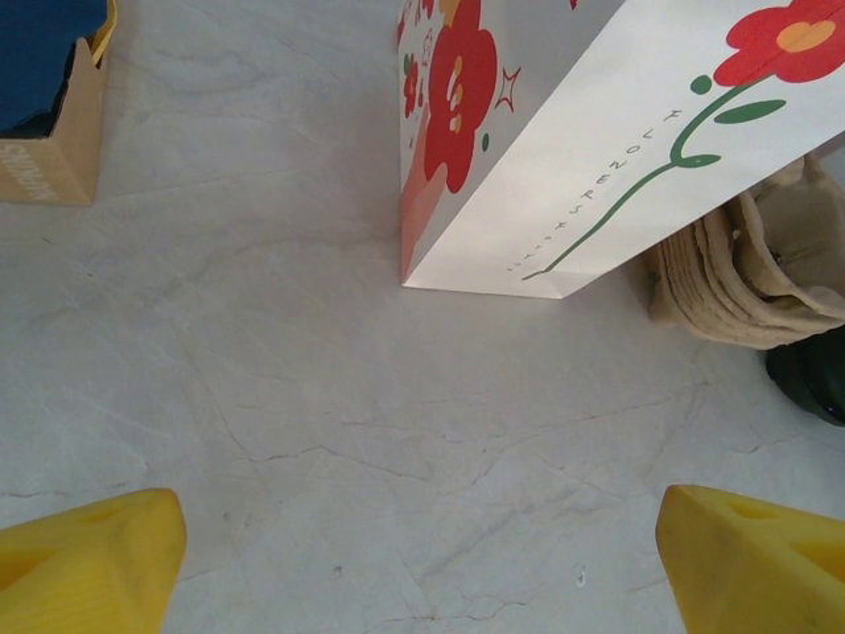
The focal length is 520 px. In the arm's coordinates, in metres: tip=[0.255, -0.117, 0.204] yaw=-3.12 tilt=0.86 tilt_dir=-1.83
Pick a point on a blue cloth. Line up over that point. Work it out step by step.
Blue cloth: at (40, 29)
Where the gripper would land: (303, 512)
Offset right in the picture ≈ -0.143 m
Offset up in the picture ≈ 0.214 m
Picture right, in the arm's axes = (cos(yaw), sin(yaw)) = (cos(-3.12), sin(-3.12)) = (-1.000, -0.022)
Picture up, in the arm's axes = (-sin(yaw), cos(yaw)) = (0.022, -1.000)
Move = offset right × picture right + offset up × picture up = -0.143 × (-1.000, -0.022) + 0.214 × (0.022, -1.000) = (0.148, -0.211) m
Target = tip + move = (0.255, -0.117) + (0.148, -0.211) = (0.403, -0.328) m
Length of the move = √(0.148² + (-0.211)²) = 0.258 m
Already lined up (within 0.02 m)? 0.258 ≥ 0.02, so no
